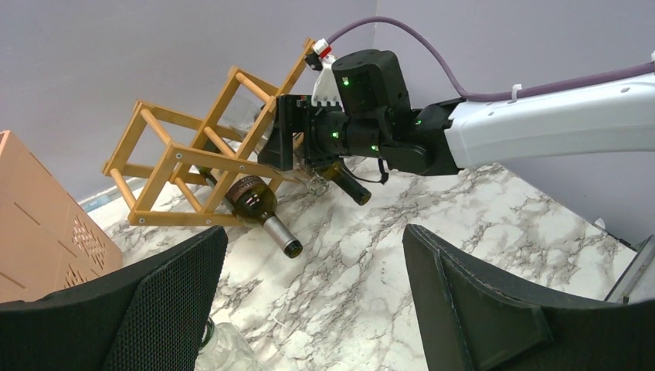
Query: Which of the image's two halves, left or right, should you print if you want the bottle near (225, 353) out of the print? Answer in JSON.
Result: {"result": "right"}
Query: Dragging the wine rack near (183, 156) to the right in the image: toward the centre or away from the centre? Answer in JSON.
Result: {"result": "toward the centre"}
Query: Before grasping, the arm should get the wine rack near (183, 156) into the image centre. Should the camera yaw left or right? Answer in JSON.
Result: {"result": "left"}
